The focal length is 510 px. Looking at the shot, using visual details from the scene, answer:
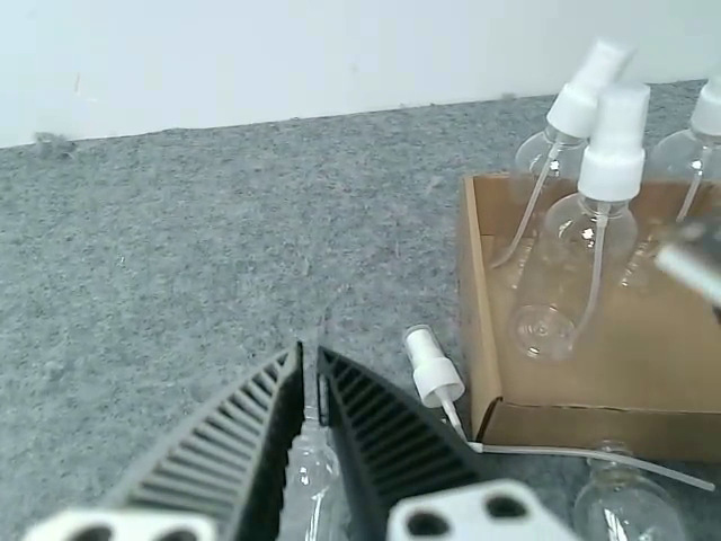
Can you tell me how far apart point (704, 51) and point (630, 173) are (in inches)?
16.54

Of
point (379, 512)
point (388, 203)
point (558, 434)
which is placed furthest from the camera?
point (388, 203)

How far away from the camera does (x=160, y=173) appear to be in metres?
0.493

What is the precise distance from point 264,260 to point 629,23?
1.448 ft

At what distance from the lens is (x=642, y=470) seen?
0.278 metres

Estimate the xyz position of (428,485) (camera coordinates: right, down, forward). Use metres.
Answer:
(0.011, 0.035, 0.084)

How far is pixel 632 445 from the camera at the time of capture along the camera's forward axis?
0.274 m

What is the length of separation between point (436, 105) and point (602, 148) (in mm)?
311

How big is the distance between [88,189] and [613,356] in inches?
18.41

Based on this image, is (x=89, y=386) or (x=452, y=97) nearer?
(x=89, y=386)

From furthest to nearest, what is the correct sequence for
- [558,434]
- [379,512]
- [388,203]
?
[388,203] → [558,434] → [379,512]

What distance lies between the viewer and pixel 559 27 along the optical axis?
518mm

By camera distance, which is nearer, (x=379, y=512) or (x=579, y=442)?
(x=379, y=512)

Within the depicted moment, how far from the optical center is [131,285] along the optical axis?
40.5 centimetres

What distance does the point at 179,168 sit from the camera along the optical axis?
1.626 feet

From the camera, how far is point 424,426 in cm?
9.8

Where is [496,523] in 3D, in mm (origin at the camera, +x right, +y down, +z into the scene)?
(19, 35, 72)

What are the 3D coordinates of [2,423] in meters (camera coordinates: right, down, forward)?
(-0.230, 0.096, 0.326)

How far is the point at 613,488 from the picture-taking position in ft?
0.872

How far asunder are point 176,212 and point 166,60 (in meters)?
0.165

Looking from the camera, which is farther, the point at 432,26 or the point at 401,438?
the point at 432,26

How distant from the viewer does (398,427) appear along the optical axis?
3.88 inches

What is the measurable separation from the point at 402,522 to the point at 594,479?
24.3 cm
